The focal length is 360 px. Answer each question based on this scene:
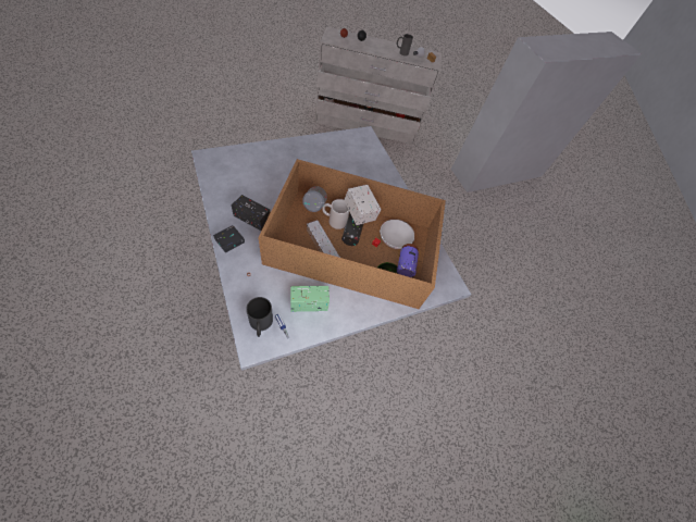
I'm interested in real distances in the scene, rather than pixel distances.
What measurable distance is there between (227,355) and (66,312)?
0.888 meters

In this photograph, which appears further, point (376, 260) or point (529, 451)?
point (529, 451)

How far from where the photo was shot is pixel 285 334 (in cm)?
116.8

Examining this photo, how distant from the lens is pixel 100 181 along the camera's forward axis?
2.376 meters

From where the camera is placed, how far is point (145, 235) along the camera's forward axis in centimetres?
220.4

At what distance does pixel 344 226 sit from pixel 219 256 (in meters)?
0.493

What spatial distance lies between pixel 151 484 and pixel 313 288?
1210 mm

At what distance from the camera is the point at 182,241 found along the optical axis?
2.215m

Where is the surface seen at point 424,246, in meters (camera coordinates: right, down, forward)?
(0.314, -0.060, 1.453)

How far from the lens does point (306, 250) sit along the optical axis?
1165 millimetres

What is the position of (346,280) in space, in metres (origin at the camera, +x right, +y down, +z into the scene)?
(-0.006, 0.067, 1.252)

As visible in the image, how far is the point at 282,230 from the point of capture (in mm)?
1400

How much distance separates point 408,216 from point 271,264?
1.957 feet

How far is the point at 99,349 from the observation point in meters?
1.818

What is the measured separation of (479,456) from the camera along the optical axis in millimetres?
1795

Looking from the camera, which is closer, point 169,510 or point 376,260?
point 376,260

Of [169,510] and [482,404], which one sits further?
[482,404]
